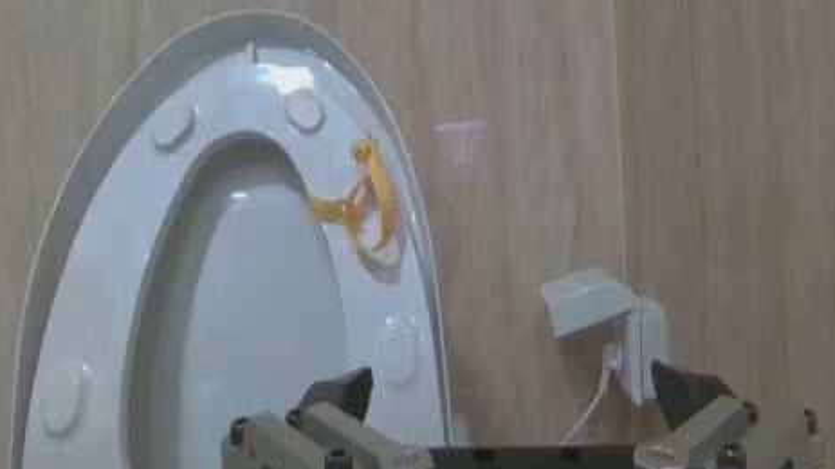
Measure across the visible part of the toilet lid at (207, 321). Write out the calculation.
True size ≈ 36.4 cm
Edge pixels: (24, 321), (439, 321)
Size in the image = 439 − 24 = 415 px
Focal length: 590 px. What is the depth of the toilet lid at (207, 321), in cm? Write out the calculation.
Depth = focal length × true size ÷ size in the image = 590 × 36.4 ÷ 415 = 51.7 cm
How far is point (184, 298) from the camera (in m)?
0.57
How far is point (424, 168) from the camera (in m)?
0.86
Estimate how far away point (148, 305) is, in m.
0.54
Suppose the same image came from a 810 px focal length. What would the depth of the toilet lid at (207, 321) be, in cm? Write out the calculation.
Depth = focal length × true size ÷ size in the image = 810 × 36.4 ÷ 415 = 71.0 cm
